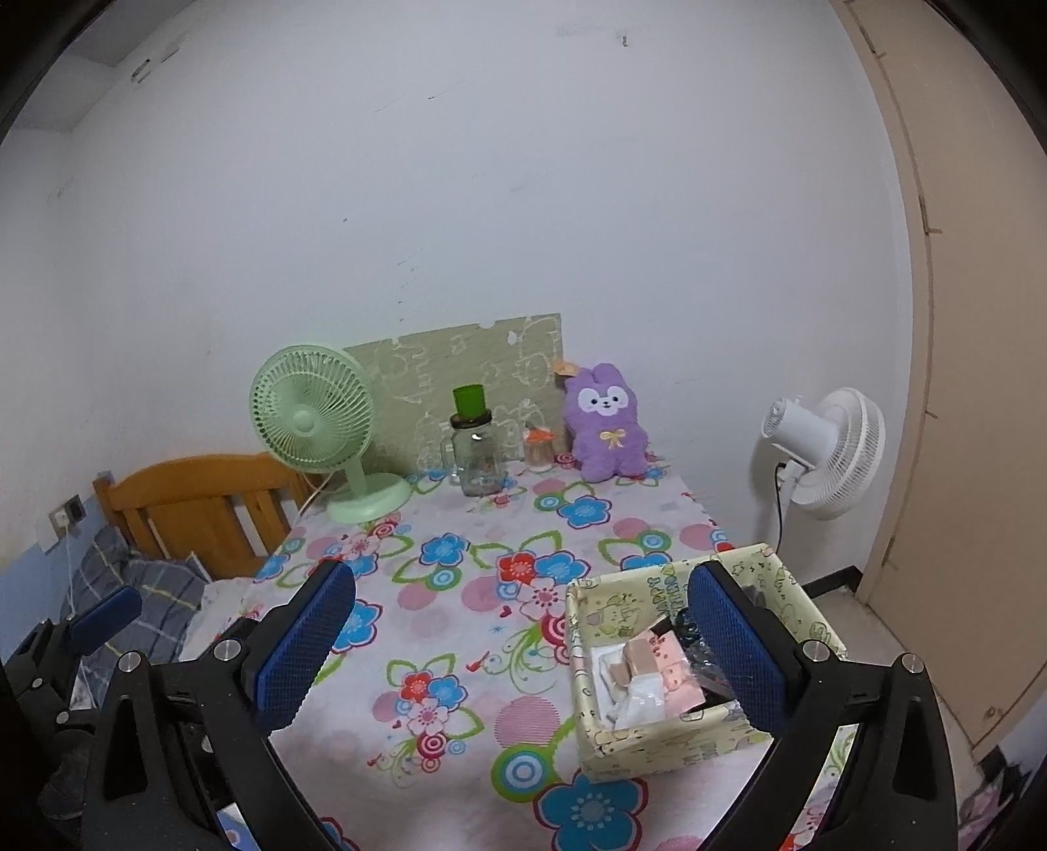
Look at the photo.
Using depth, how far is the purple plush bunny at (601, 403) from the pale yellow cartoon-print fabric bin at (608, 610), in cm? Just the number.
43.7
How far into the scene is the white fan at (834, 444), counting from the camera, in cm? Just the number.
63.2
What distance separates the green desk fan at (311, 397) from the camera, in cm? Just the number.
54.1
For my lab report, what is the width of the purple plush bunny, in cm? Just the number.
12.0
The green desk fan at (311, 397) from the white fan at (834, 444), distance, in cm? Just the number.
95.1
